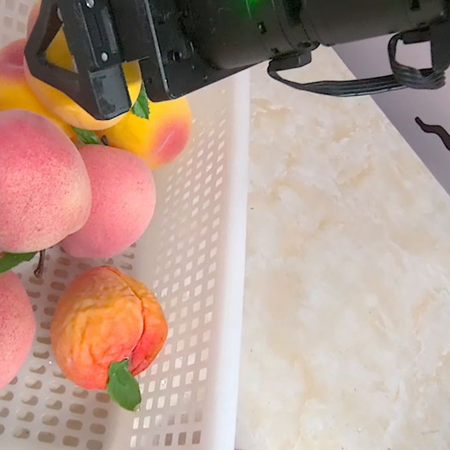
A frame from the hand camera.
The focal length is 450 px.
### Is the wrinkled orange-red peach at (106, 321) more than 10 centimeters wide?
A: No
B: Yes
A

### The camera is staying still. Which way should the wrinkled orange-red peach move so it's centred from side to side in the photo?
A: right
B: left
A

